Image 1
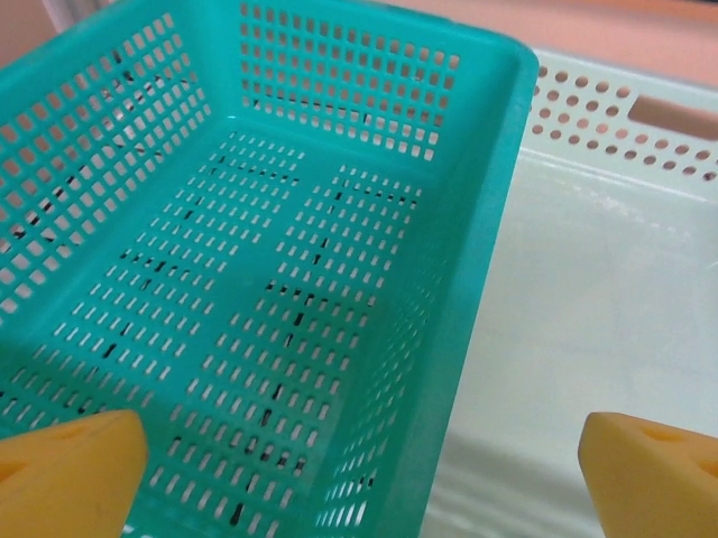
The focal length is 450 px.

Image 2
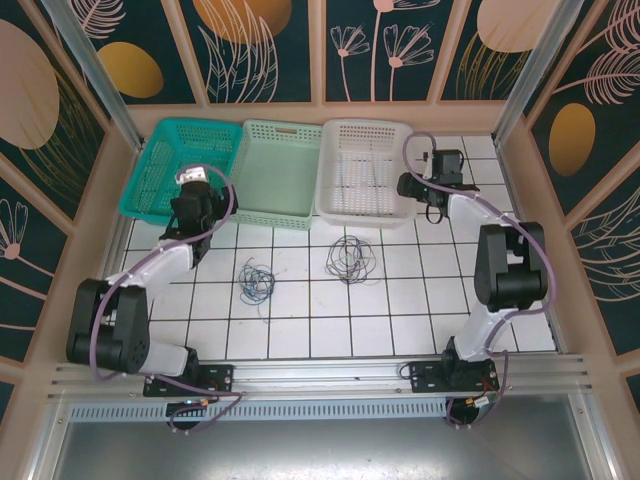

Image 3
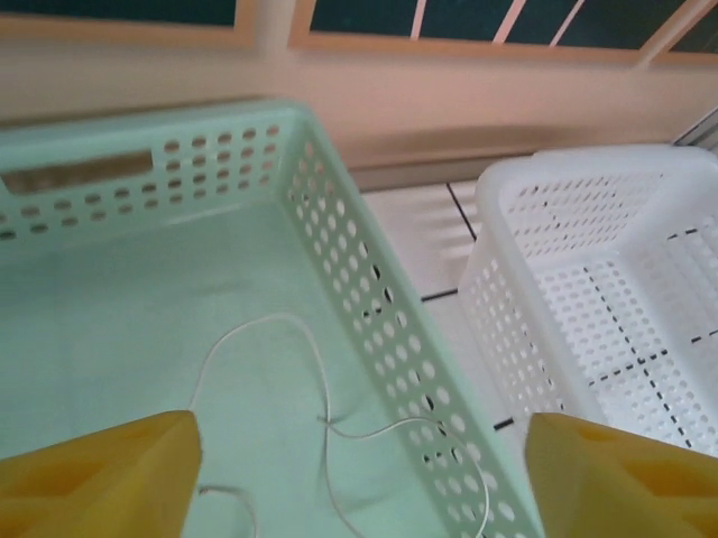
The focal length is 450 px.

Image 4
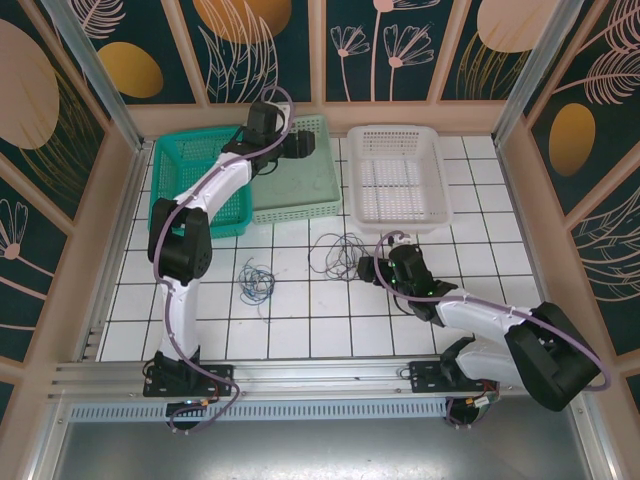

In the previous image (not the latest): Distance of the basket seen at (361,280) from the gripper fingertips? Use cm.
16.9 centimetres
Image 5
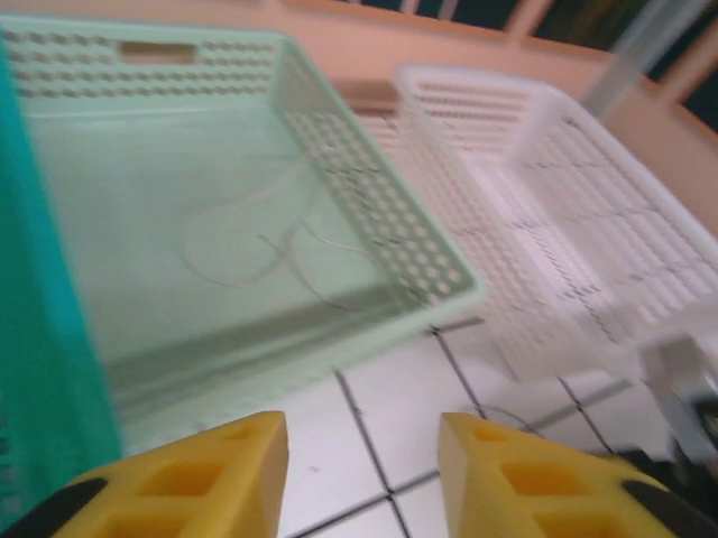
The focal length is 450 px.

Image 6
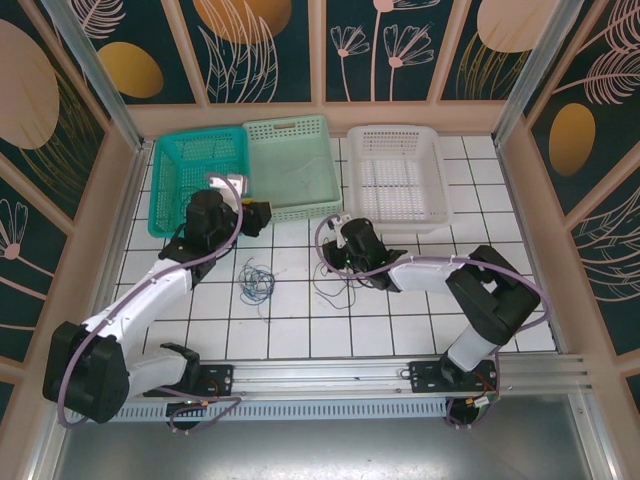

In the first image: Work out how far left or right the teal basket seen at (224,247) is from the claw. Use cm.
9.1 centimetres left
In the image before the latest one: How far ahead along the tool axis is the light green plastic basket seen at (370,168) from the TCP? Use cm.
31.0 centimetres
